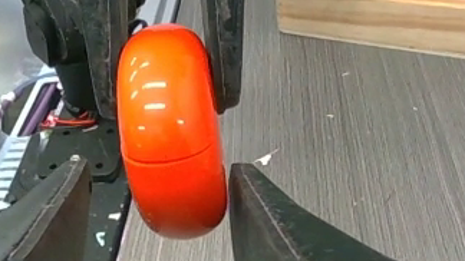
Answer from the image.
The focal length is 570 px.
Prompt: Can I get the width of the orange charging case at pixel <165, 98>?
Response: Looks like 0.020 m.

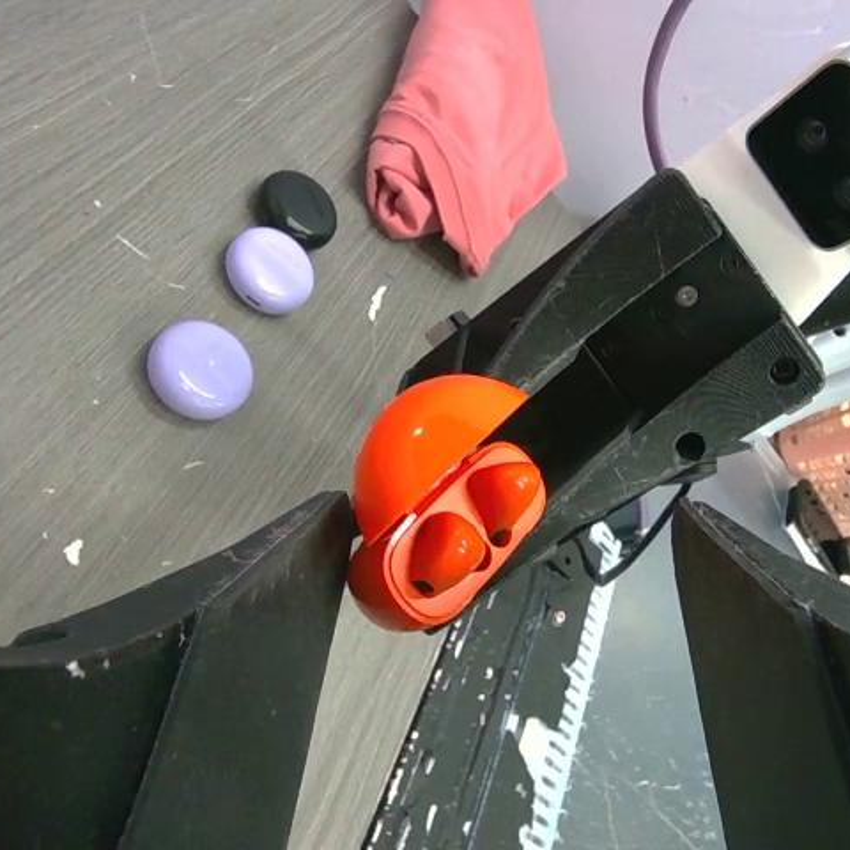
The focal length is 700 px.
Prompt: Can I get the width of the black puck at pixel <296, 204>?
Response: Looks like 0.047 m.

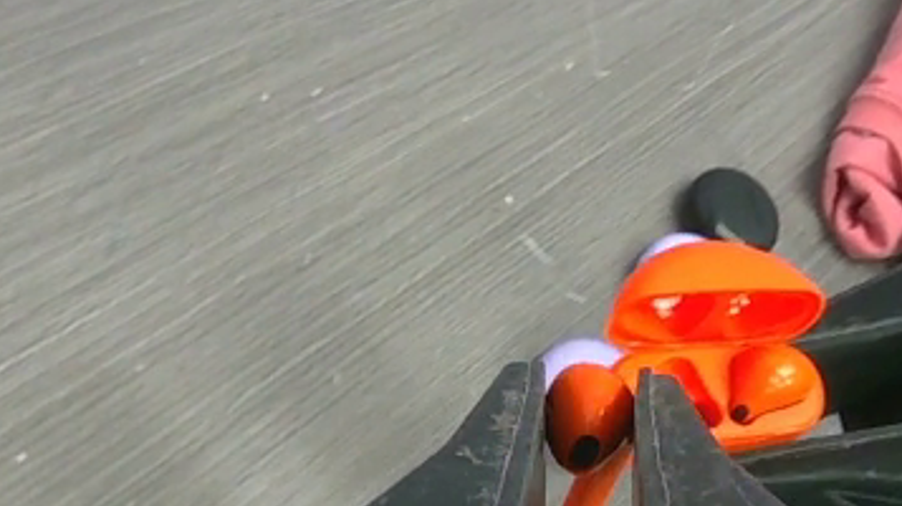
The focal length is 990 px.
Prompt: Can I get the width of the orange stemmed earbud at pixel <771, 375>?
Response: Looks like 0.013 m.

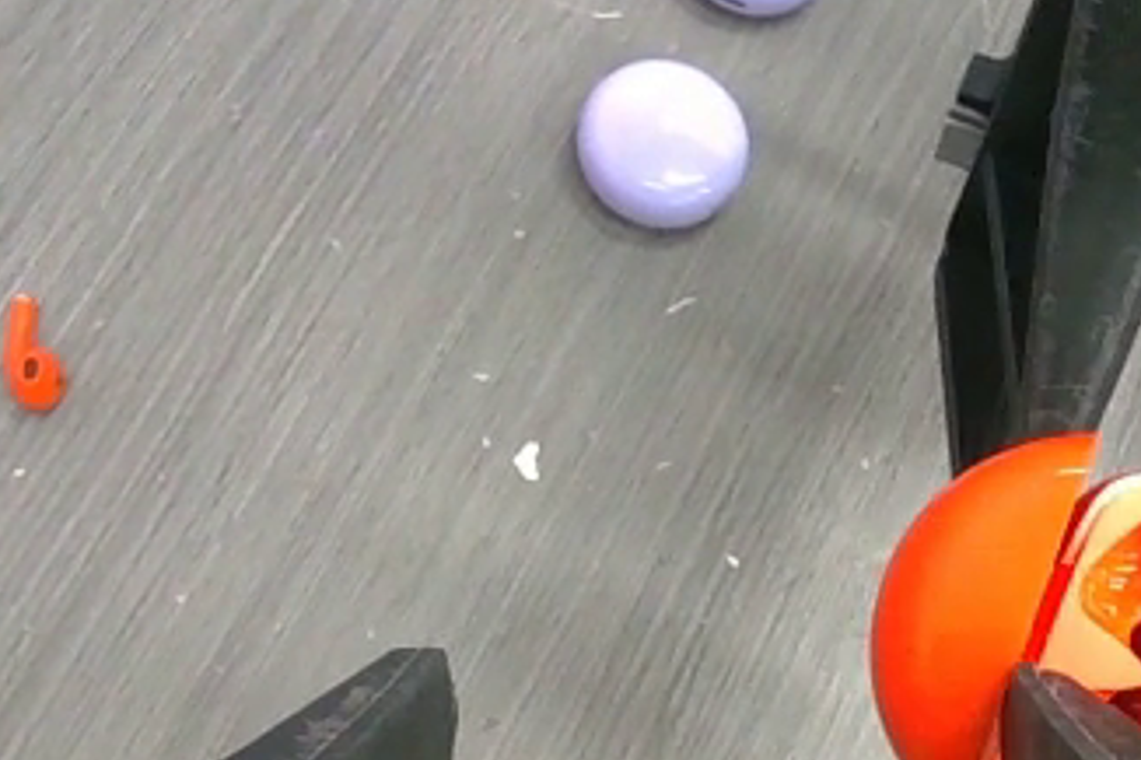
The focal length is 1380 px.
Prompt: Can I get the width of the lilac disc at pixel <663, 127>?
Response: Looks like 0.048 m.

